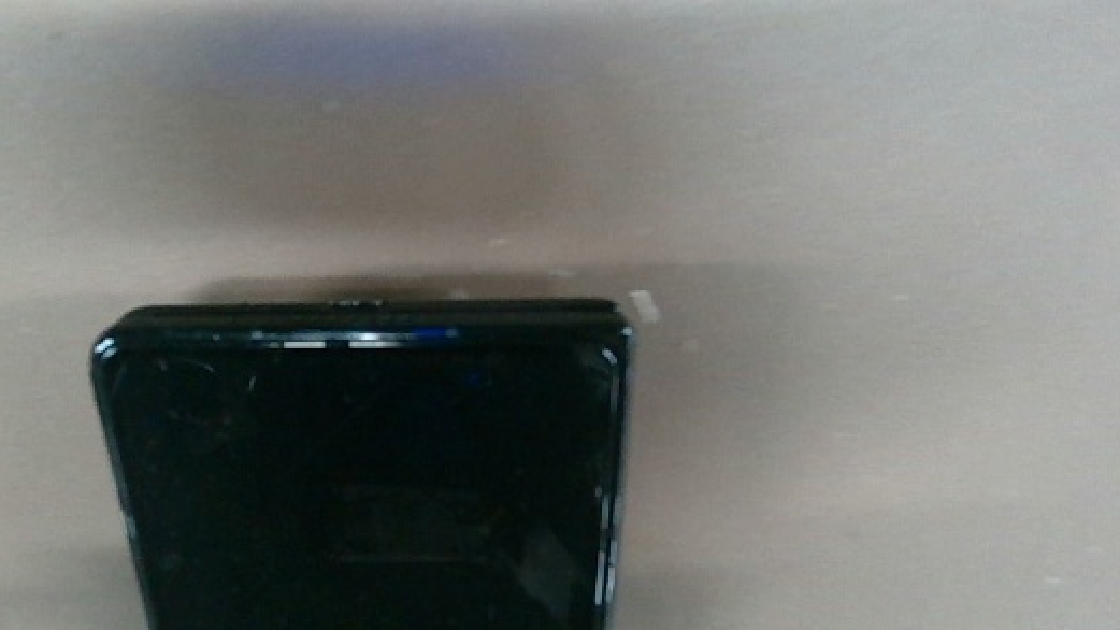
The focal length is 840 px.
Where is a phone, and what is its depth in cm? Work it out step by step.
Position in the image: (370, 489)
Edge pixels: (149, 614), (605, 614)
Span in the image = 605 − 149 = 456 px
Real span ≈ 7.0 cm
Depth = focal length × real span / span in the image = 840 × 7.0 / 456 = 12.9 cm
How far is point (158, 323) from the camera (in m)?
0.11
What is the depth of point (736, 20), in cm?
11.5
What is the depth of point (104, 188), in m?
0.13
